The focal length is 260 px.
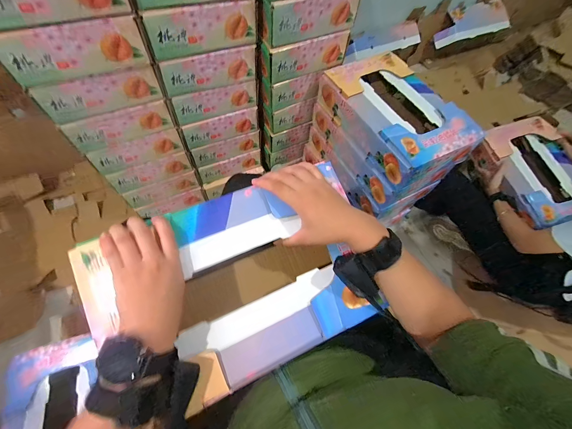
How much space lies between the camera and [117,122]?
657 mm

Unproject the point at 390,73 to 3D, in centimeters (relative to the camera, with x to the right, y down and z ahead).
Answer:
(31.4, -42.5, 78.6)

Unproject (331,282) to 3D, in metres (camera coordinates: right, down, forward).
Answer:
(0.068, 0.101, 0.389)

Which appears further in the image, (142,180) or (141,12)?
(142,180)

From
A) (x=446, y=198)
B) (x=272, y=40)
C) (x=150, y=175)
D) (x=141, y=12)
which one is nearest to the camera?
(x=141, y=12)

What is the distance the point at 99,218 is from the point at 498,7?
2364mm

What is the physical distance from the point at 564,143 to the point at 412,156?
2.604 ft

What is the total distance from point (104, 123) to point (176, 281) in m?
0.537

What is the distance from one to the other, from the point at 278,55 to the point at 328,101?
0.199 meters

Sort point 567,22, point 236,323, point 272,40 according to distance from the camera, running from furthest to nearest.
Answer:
point 567,22 → point 272,40 → point 236,323

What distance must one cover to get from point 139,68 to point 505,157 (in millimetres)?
1194

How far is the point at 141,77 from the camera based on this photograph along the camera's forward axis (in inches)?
23.52

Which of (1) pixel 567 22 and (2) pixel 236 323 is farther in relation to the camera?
(1) pixel 567 22

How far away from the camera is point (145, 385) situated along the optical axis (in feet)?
0.891

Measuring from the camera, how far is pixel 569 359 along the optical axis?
35.47 inches

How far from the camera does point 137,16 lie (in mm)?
507

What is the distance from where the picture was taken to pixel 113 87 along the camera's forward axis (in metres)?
0.588

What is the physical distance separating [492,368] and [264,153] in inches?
35.87

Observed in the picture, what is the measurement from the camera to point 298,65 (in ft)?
2.392

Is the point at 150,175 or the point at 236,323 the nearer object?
the point at 236,323

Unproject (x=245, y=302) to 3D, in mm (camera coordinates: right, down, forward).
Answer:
(-69, 150, 445)

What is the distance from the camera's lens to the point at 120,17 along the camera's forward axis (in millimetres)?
495

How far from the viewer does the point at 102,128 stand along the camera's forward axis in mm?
654
